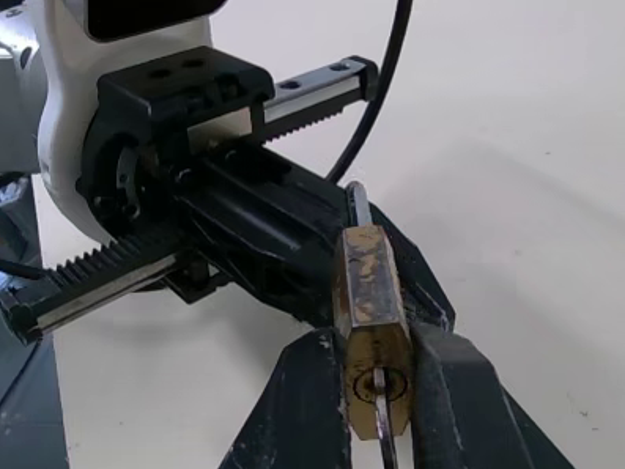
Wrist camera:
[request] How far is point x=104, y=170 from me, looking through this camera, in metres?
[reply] around 0.166 metres
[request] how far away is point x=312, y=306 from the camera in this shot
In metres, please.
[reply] around 0.130 metres
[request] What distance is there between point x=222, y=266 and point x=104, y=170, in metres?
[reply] around 0.044 metres
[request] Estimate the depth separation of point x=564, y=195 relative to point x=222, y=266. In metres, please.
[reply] around 0.106 metres
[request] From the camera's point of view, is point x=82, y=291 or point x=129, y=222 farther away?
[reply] point x=129, y=222
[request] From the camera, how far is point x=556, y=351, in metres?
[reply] around 0.202 metres
